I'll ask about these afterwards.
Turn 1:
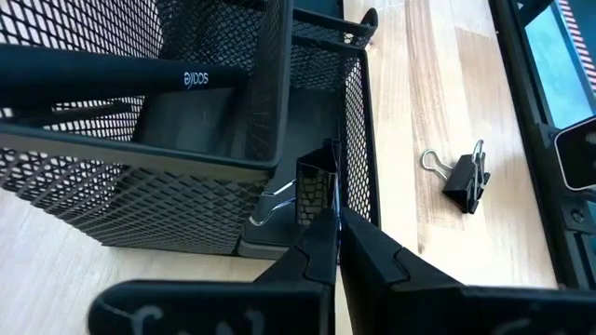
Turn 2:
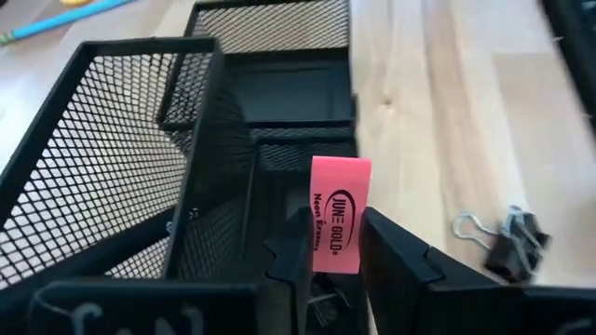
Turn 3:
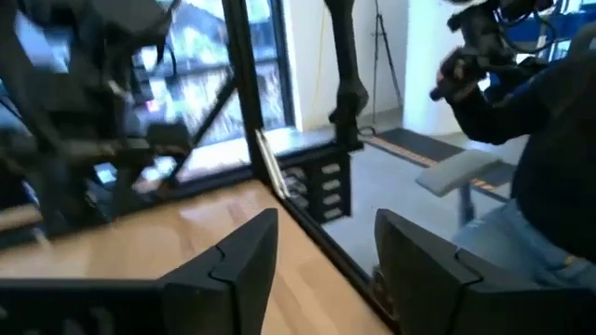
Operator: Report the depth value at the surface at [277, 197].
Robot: 25.2 inches
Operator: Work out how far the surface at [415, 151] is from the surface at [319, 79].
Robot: 44.0 inches
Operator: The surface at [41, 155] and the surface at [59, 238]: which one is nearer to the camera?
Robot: The surface at [41, 155]
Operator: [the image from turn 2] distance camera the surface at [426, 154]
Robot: 7.9 inches
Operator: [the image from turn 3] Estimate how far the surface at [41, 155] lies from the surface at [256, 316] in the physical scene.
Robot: 12.2 inches
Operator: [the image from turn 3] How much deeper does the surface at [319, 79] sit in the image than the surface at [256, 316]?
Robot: 111.0 inches
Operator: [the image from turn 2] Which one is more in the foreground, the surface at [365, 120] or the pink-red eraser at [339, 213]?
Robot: The pink-red eraser at [339, 213]
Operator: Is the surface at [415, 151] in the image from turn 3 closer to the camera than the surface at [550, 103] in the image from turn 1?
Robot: No
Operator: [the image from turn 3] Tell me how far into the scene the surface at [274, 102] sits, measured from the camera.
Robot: 117.4 inches
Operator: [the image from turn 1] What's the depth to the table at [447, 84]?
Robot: 9.4 inches
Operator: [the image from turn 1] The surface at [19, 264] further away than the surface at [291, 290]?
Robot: Yes
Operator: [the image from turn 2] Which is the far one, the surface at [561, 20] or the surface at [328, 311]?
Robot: The surface at [561, 20]
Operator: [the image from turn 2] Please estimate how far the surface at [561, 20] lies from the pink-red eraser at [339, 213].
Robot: 11.2 inches
